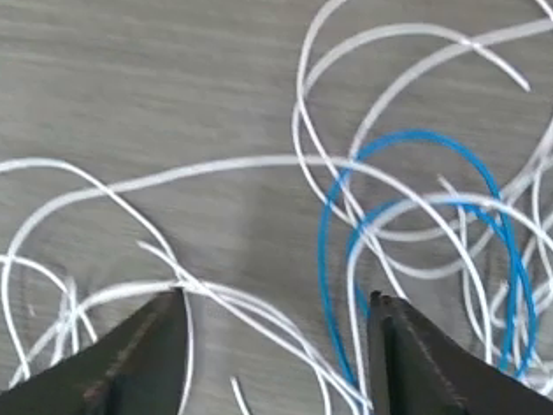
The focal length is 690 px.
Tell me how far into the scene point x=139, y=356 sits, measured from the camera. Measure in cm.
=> Roughly 10.5 cm from the viewpoint.
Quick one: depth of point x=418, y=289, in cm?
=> It's 22.8 cm away.
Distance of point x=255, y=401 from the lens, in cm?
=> Around 23.5 cm.
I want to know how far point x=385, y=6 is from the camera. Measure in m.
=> Its depth is about 0.233 m.
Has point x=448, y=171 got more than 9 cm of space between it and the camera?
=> Yes
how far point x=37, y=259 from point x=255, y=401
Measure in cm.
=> Somewhere around 9.4 cm.
